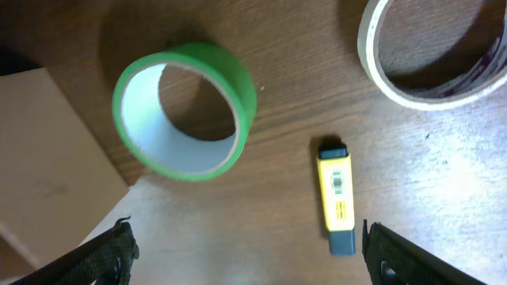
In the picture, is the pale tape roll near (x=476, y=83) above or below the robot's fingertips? above
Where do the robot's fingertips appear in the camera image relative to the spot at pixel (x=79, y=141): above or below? below
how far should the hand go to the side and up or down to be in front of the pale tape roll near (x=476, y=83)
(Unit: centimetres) 14.0 cm right, then 3.8 cm up
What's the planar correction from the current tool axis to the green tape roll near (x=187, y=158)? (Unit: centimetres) 5.2 cm left, then 2.7 cm down
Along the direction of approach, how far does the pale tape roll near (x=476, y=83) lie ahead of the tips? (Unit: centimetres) 8.8 cm
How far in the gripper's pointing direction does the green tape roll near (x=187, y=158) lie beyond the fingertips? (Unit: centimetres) 11.0 cm
